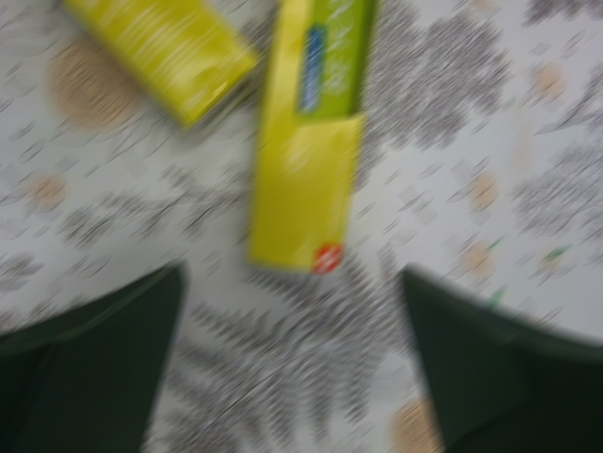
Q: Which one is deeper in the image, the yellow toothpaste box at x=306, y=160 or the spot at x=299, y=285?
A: the spot at x=299, y=285
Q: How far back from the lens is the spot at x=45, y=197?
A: around 16.4 cm
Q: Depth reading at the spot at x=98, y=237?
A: around 16.9 cm
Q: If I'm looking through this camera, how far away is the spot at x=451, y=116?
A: around 17.8 cm
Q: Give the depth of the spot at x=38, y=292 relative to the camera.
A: around 17.0 cm
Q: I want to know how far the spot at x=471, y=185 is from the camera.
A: around 18.4 cm
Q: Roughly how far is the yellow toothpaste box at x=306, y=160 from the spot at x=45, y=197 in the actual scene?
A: around 11.9 cm
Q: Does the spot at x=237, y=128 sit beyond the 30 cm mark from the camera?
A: no
